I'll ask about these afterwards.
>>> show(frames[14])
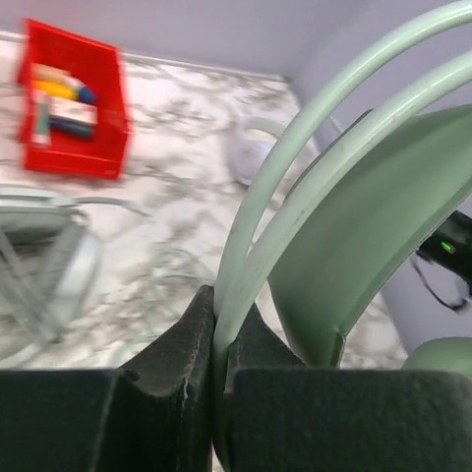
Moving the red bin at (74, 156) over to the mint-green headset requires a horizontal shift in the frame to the right.
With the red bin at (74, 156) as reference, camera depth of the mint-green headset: closer.
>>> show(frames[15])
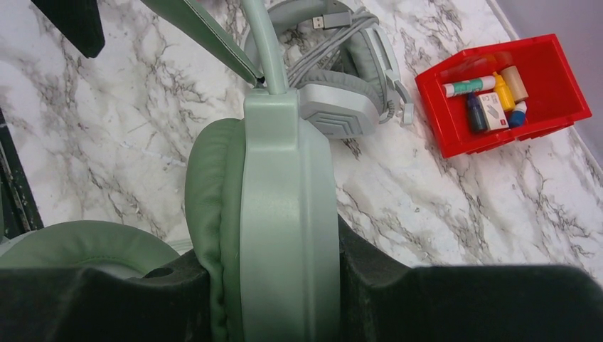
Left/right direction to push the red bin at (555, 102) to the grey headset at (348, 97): left.
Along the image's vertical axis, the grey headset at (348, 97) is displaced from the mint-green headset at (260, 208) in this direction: up.
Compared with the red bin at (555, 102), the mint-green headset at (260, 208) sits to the left in the photo.
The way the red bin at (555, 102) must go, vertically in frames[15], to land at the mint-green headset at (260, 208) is down.
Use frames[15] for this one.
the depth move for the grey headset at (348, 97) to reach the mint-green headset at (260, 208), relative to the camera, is closer
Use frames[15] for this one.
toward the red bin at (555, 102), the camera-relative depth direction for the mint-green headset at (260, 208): farther
